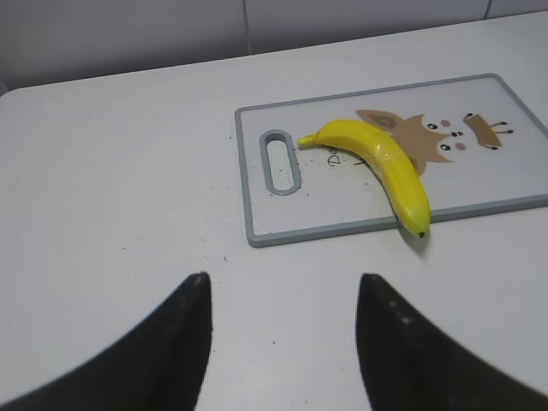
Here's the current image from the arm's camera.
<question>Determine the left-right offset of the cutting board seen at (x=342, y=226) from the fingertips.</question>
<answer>Right 0.066 metres.</answer>
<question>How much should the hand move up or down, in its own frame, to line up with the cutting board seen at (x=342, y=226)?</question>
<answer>Down 0.113 metres.</answer>
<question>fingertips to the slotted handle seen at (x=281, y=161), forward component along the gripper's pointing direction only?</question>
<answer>0.386 metres.</answer>
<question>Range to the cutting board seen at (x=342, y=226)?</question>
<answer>0.430 metres.</answer>
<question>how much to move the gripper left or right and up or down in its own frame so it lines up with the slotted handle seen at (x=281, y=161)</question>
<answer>Right 0.004 metres, down 0.073 metres.</answer>
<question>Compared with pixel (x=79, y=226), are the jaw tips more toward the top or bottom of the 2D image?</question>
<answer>Bottom.</answer>
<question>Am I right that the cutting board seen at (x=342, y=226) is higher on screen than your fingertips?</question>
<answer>Yes.</answer>
